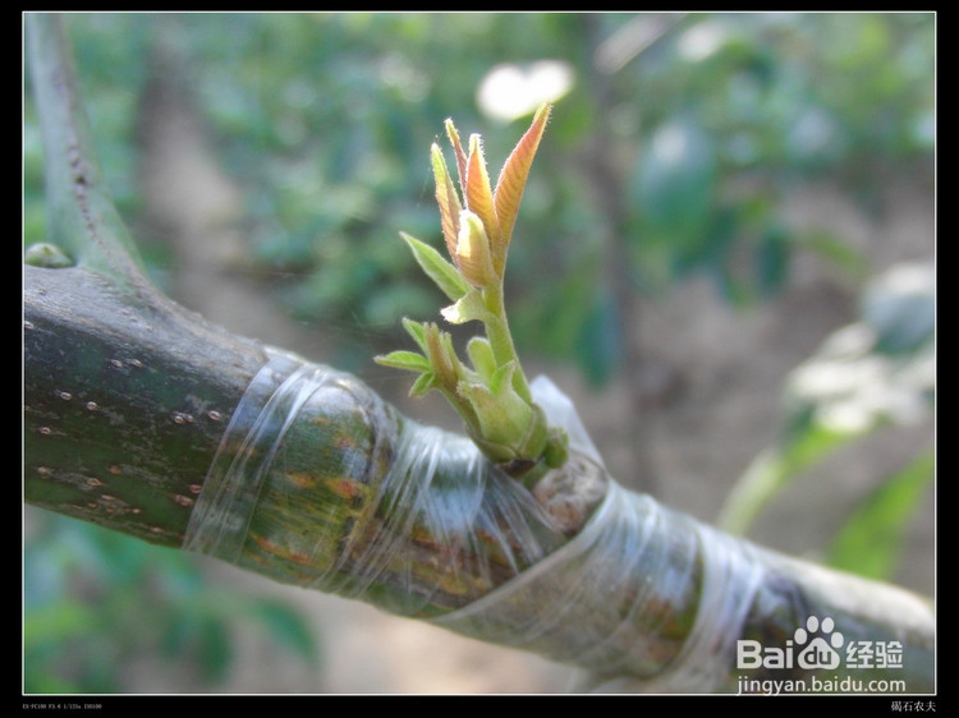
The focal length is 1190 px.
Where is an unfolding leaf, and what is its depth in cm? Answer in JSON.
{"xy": [515, 182], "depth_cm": 13.7}
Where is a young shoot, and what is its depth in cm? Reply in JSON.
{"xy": [483, 304], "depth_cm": 13.9}
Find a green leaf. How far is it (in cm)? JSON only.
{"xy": [882, 521], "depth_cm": 35.0}
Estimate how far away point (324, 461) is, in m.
0.14
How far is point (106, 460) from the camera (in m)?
0.14
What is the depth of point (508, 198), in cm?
13.8
